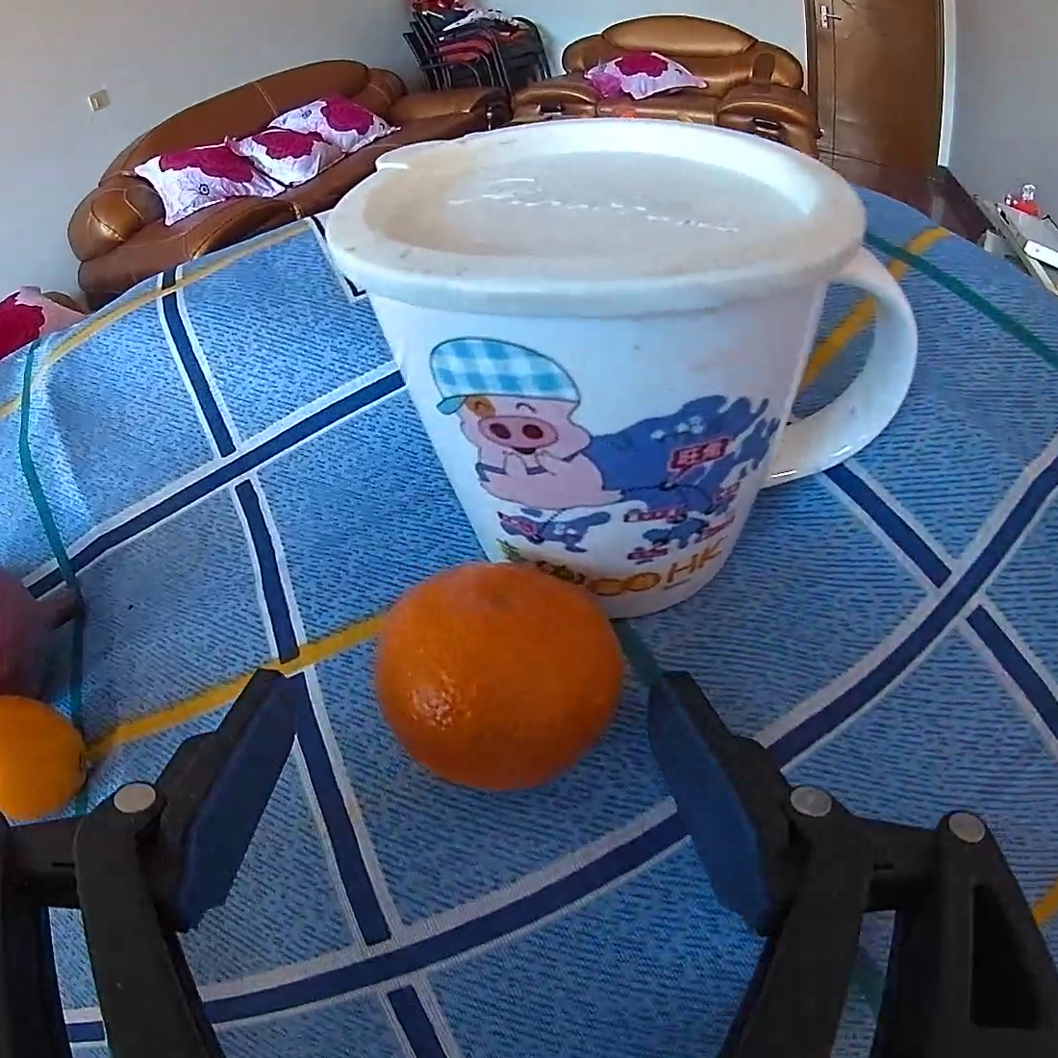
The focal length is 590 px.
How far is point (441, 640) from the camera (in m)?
0.10
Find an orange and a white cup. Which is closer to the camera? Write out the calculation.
Orange: at (496, 661), depth ≈ 9.9 cm
White cup: at (597, 301), depth ≈ 6.8 cm
Depths: 6.8 < 9.9
Closer to the camera: white cup
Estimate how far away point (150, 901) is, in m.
0.05
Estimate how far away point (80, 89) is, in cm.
157.7
